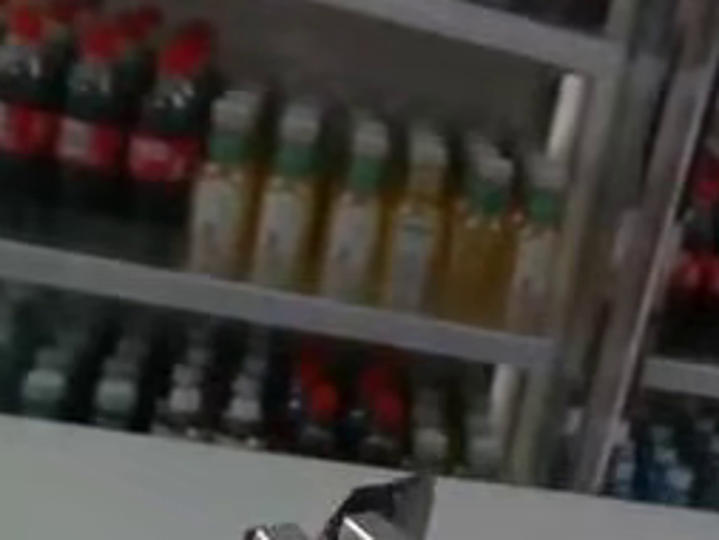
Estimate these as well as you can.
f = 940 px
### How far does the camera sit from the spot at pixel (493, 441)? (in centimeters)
around 117.5 cm

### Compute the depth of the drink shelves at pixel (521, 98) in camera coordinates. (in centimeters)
around 139.5 cm

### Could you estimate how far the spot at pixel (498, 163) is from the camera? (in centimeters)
around 110.7 cm

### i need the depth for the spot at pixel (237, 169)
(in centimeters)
around 108.7 cm

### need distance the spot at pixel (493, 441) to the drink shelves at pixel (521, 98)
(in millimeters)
around 530 mm

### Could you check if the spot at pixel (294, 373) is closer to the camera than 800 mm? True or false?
false

